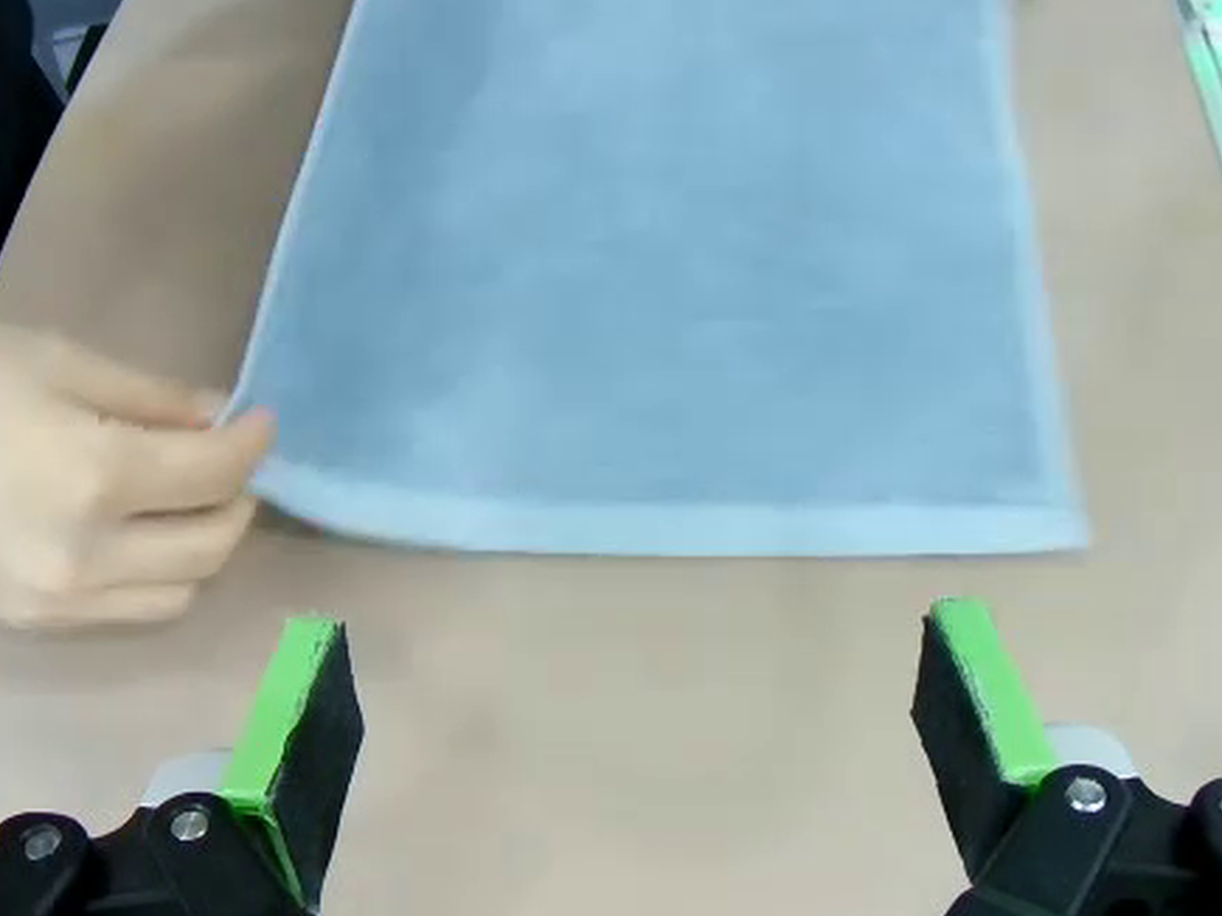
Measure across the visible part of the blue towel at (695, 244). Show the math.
Real span ≈ 33.1 cm
Endpoints: (299, 178), (1044, 303)
Apparent span = √((1044 − 299)² + (303 − 178)²) = 755 px
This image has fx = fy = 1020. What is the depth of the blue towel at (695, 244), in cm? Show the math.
Distance = focal length × real span / apparent span = 1020 × 33.1 / 755 = 44.7 cm
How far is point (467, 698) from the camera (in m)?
0.34
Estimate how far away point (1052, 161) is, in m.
0.45
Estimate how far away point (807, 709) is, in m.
0.34
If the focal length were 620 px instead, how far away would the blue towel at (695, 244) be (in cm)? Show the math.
Distance = focal length × real span / apparent span = 620 × 33.1 / 755 = 27.2 cm
